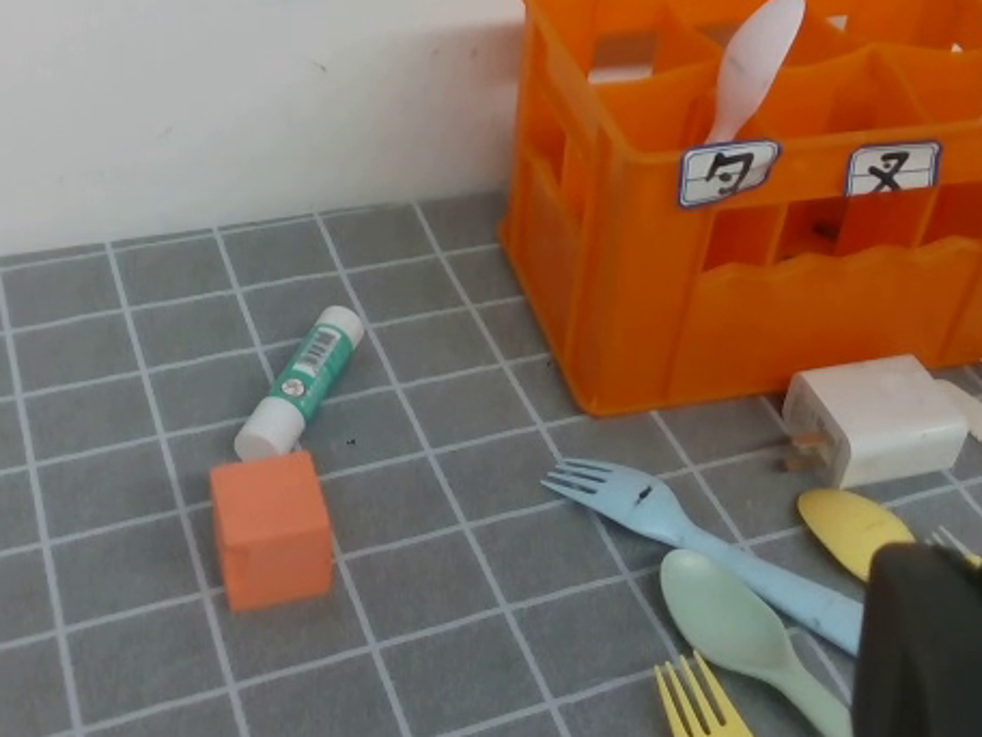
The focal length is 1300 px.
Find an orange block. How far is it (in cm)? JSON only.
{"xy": [272, 518], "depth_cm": 45.2}
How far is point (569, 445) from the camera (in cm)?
54.3
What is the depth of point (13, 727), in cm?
42.7
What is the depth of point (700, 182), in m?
0.475
